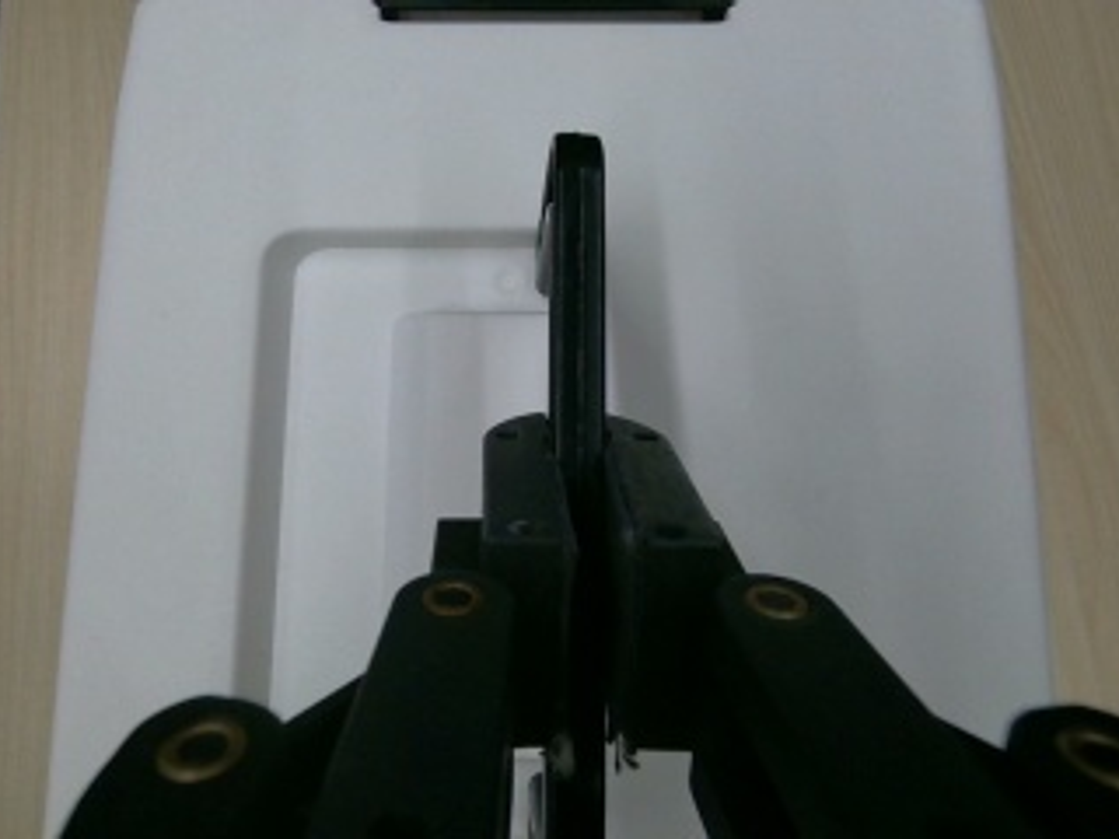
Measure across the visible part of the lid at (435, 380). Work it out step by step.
Real size ≈ 14.9 cm
Endpoints: (89, 408), (1019, 335)
Size in pixels = √((1019 - 89)² + (408 - 335)²) = 933 px
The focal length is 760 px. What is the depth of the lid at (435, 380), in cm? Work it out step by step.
Distance = focal length · real size / size in pixels = 760 · 14.9 / 933 = 12.1 cm
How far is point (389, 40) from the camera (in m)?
0.139
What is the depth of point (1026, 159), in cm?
38.0
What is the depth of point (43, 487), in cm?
32.8
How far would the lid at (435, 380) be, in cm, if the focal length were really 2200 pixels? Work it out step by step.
Distance = focal length · real size / size in pixels = 2200 · 14.9 / 933 = 35.1 cm
